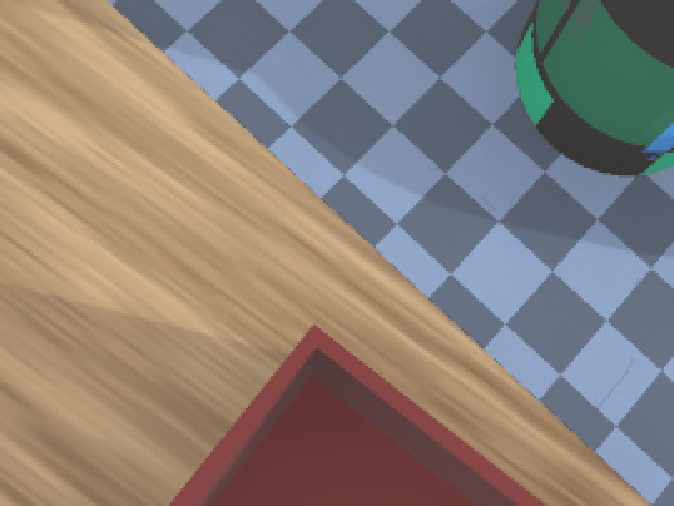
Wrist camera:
* **point (199,53) observed depth (inches):** 10.4
* **distance point (590,174) to point (359,184) (inches):** 2.2
* **depth to point (48,349) (inches):** 9.9
* **point (88,179) z-depth (inches):** 10.2
* **sensor-to-point (590,174) distance (inches):** 10.3
* **point (13,244) z-depth (inches):** 10.1
* **point (359,184) distance from lens (inches):** 10.2
* **point (549,38) distance to camera (inches):** 9.0
